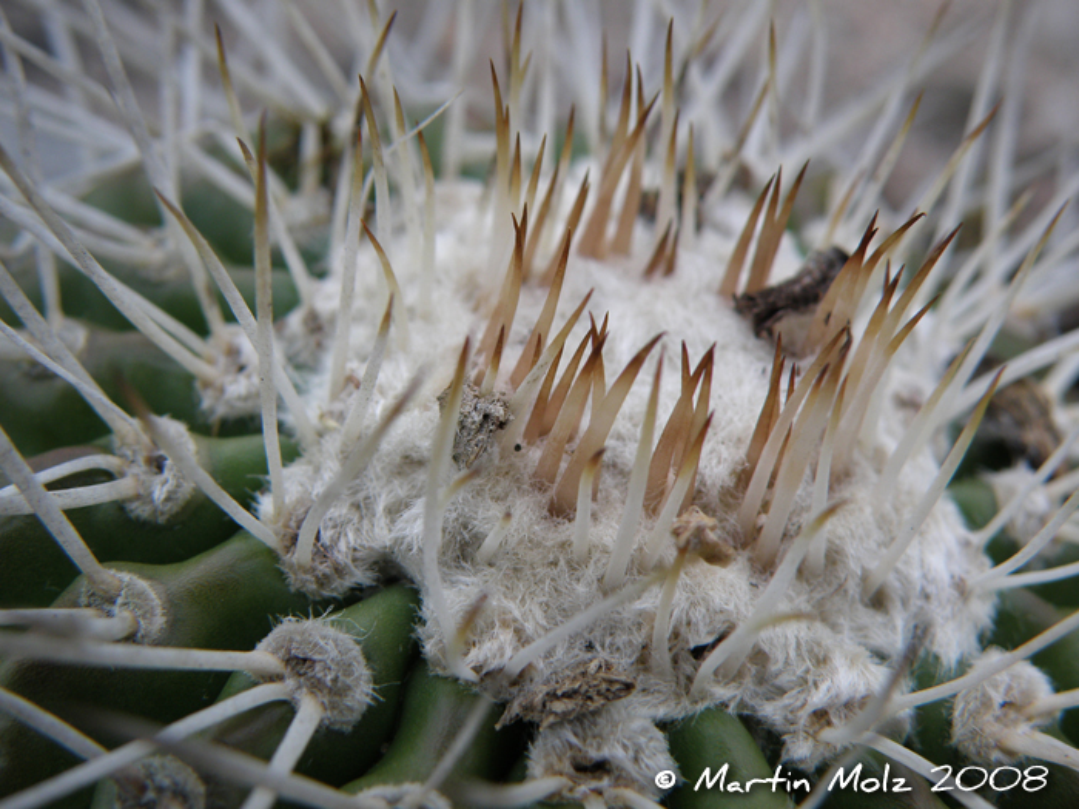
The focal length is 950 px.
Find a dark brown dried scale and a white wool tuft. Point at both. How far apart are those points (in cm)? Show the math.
Dark brown dried scale: pixel (569, 694), depth ≈ 5.1 cm
White wool tuft: pixel (540, 543), depth ≈ 5.5 cm
Difference in the image plane ≈ 0.8 cm
Depth difference = 5.5 - 5.1 = 0.4 cm
Total distance = √(difference in the image plane² + depth difference²) = √(0.8² + 0.4²) = 0.9 cm
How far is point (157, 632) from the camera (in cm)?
5.1
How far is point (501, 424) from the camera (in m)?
0.055
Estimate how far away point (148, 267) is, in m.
0.071
